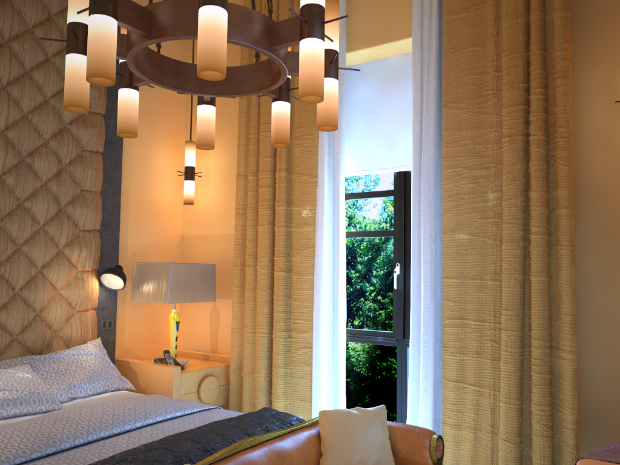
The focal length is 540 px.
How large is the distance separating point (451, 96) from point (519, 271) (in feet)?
3.84

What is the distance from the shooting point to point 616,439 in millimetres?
2906

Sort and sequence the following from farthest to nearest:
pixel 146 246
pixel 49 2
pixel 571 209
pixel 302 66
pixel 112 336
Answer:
pixel 146 246 > pixel 112 336 > pixel 49 2 > pixel 571 209 > pixel 302 66

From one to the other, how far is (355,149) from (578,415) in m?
2.34

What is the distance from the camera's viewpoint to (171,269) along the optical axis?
3.88 meters

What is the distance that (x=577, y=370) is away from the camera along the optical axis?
303 cm

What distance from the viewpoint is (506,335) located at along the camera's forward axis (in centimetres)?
303

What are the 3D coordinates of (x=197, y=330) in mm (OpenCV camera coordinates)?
(-969, 752, 4633)

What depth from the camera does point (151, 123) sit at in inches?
179

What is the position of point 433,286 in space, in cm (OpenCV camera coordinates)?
(77, 26, 335)

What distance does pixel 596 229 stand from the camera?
3.02 metres

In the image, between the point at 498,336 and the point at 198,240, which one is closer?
the point at 498,336

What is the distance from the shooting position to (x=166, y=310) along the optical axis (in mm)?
4639

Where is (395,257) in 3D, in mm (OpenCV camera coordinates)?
(629, 97, 3939)

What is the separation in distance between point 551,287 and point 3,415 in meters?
3.08

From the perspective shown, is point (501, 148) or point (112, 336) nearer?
point (501, 148)

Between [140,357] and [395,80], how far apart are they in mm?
2972

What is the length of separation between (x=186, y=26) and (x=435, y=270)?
7.11 ft

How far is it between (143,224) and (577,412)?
340cm

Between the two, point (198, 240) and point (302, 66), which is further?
point (198, 240)

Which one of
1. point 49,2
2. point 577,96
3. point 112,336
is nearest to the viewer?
point 577,96

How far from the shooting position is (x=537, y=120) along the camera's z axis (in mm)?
3010

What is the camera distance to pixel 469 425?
3197 millimetres
